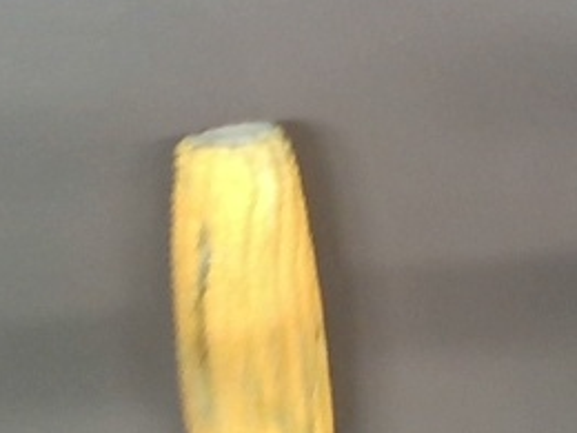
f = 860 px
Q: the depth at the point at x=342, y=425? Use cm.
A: 32.8 centimetres
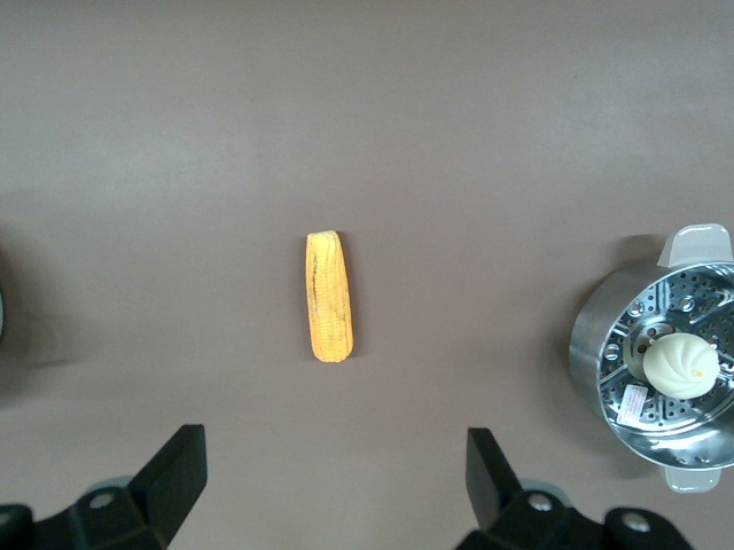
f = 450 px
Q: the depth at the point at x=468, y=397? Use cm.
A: 56.9 centimetres
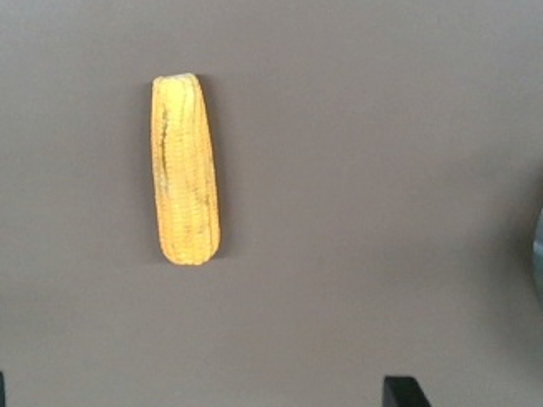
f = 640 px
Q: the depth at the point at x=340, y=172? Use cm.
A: 54.7 centimetres
